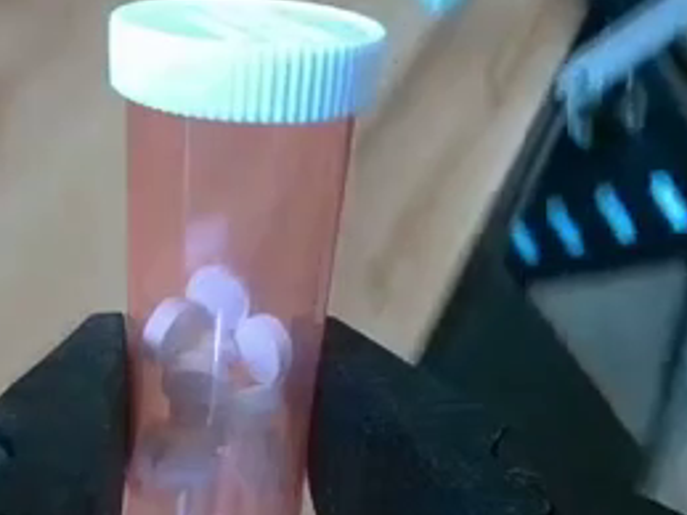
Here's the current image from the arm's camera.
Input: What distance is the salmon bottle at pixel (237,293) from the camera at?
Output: 3.4 inches, roughly.
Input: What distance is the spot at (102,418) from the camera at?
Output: 2.9 inches, roughly.
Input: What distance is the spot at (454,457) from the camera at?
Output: 2.9 inches, roughly.
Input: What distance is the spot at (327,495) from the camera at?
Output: 3.7 inches, roughly.
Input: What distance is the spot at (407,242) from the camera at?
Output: 17.6 inches, roughly.
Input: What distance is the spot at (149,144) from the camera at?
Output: 3.2 inches, roughly.
